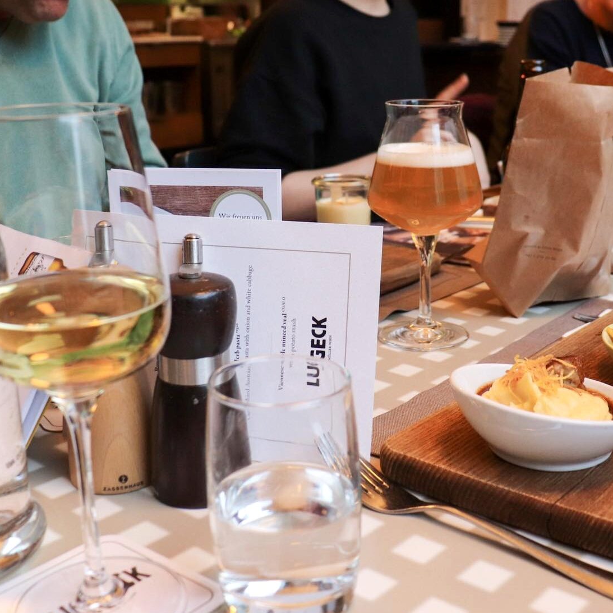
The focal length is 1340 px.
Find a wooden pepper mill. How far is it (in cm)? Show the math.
Position in the image: (188, 376)
Edge pixels: (171, 505), (202, 240)
Span in pixels = √((202 - 171)² + (505 - 240)²) = 267 px
True span ≈ 12.8 cm
Depth = focal length × true span / span in pixels = 1340 × 12.8 / 267 = 64.2 cm
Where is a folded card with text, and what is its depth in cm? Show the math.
Position in the image: (282, 287)
Edge pixels: (77, 212), (376, 333)
Span in pixels = √((376 - 77)² + (333 - 212)²) = 323 px
True span ≈ 17.0 cm
Depth = focal length × true span / span in pixels = 1340 × 17.0 / 323 = 70.5 cm
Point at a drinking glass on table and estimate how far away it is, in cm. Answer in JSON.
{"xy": [69, 319], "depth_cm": 53.9}
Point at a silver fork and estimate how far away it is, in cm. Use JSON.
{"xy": [548, 558], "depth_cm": 61.2}
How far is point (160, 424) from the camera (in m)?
0.654
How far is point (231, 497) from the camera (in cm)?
56.3
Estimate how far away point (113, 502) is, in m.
0.670
